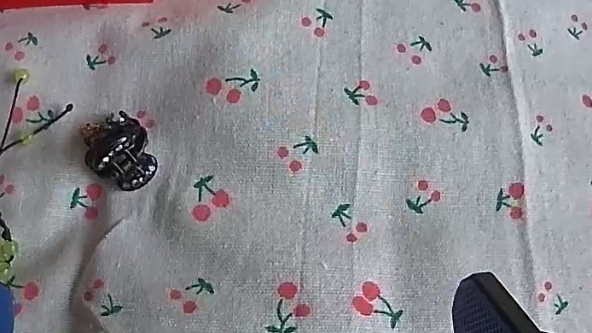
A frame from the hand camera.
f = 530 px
Operator: On which side should I place a label so it sits over the black hair clip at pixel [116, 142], left or right?
Robot: left
Operator: Say someone nudges the black hair clip straight away from the middle of the picture. Would it slide left or right?
Robot: left
